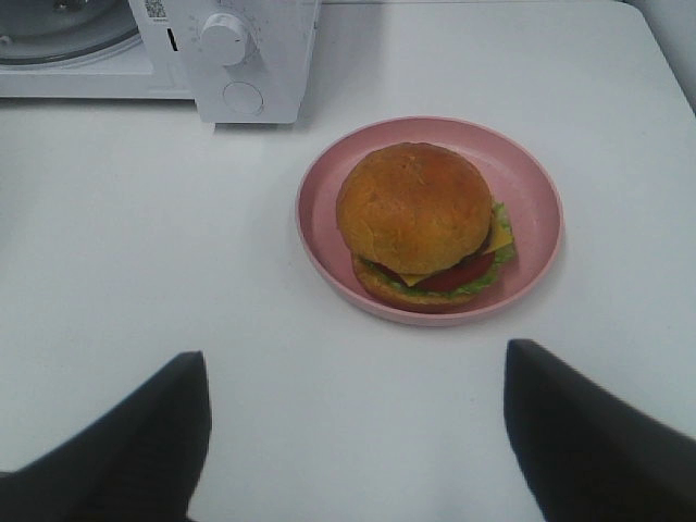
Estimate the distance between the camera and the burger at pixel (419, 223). 34 centimeters
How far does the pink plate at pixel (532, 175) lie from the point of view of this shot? 45 centimeters
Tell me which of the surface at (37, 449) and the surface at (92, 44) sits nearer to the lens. the surface at (37, 449)
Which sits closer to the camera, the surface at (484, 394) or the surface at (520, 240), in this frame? the surface at (484, 394)
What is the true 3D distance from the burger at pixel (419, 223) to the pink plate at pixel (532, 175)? 16 centimeters
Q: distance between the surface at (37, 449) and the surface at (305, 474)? 18 centimeters
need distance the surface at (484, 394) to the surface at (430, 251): 11 centimeters
